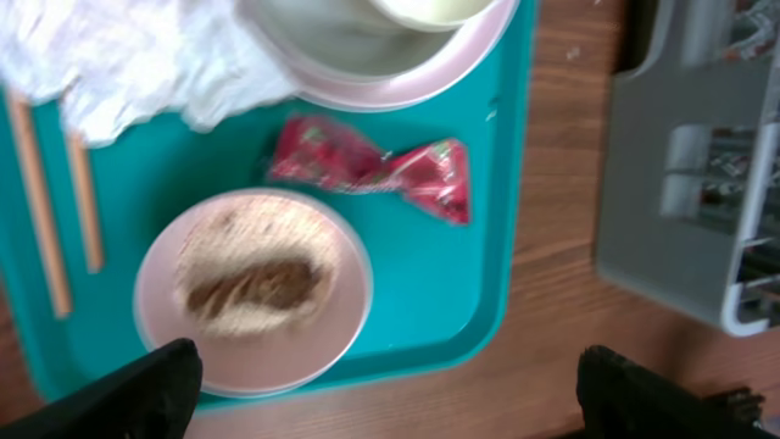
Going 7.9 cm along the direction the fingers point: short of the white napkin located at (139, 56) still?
yes
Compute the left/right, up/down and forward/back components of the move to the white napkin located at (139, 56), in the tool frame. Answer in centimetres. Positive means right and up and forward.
[-11.3, 6.1, 12.0]
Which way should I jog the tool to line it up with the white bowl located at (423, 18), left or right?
right
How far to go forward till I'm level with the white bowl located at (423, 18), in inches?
4.1
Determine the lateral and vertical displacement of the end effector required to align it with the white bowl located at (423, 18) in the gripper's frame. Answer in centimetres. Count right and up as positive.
[1.4, 7.5]
